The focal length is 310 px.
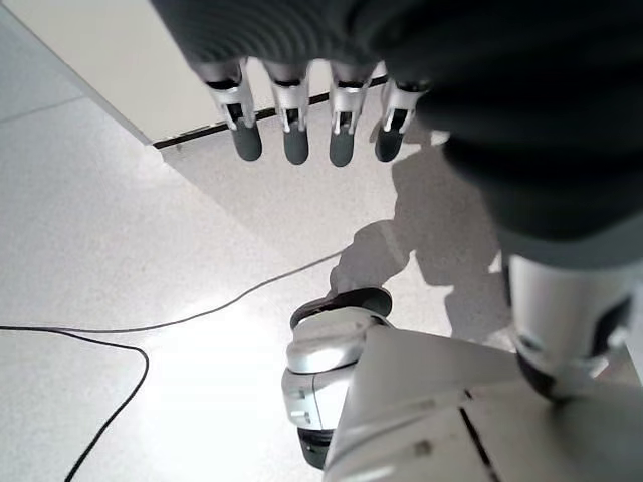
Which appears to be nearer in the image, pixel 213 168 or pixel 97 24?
pixel 97 24

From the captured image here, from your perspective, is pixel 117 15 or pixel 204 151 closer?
pixel 117 15

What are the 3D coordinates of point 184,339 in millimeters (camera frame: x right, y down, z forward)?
(-256, 143, 599)

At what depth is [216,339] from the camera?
0.603 metres

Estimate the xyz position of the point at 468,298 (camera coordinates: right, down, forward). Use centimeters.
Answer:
(31.6, 6.8, 64.4)

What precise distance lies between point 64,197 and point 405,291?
2.380 feet

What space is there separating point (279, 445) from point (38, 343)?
0.490m

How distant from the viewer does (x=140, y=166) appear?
0.656 m

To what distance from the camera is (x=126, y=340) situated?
0.592 m

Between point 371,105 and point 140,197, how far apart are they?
546 millimetres

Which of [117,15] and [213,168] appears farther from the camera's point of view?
[213,168]

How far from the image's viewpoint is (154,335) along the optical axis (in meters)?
0.597

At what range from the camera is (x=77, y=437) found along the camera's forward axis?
0.559 m

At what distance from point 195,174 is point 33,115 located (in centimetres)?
36.7

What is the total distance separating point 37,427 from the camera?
0.559 m

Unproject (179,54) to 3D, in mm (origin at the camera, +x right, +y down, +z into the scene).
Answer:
(-213, -327, 483)

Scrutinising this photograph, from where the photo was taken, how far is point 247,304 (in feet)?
2.028

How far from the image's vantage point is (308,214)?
663mm

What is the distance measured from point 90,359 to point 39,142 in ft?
1.538

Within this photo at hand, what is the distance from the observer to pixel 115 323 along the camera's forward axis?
59.7cm

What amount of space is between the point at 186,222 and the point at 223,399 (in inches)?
14.13
